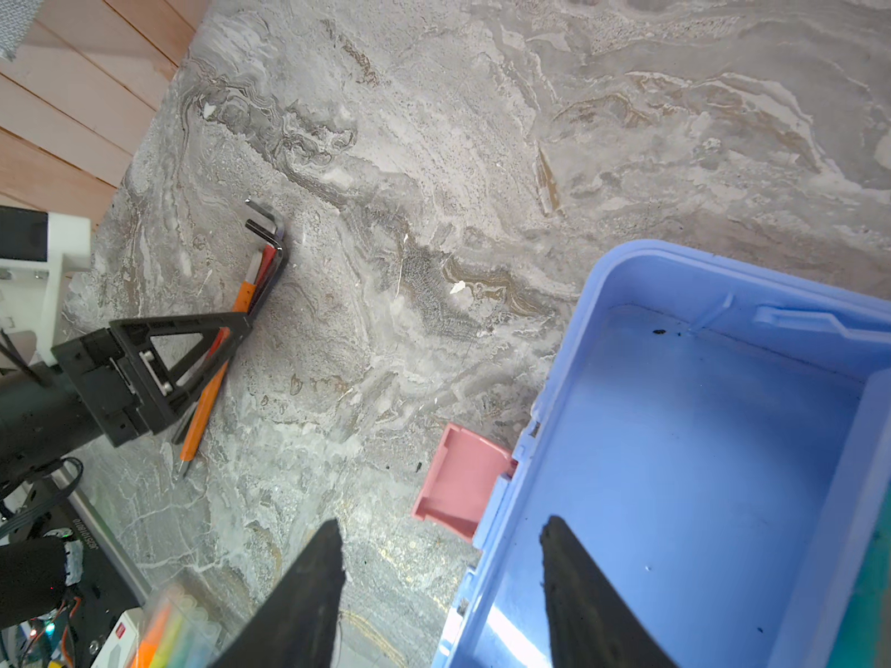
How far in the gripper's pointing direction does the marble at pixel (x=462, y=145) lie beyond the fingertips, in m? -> 0.270 metres from the fingertips.
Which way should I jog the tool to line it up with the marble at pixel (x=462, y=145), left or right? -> My answer: right.
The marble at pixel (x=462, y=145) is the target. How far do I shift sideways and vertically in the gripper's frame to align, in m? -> The gripper should go 0.026 metres to the right and 0.076 metres up.
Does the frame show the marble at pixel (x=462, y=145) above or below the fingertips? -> In the frame, the marble at pixel (x=462, y=145) is above the fingertips.
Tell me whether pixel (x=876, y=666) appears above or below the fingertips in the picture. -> Pixel (x=876, y=666) appears below the fingertips in the picture.
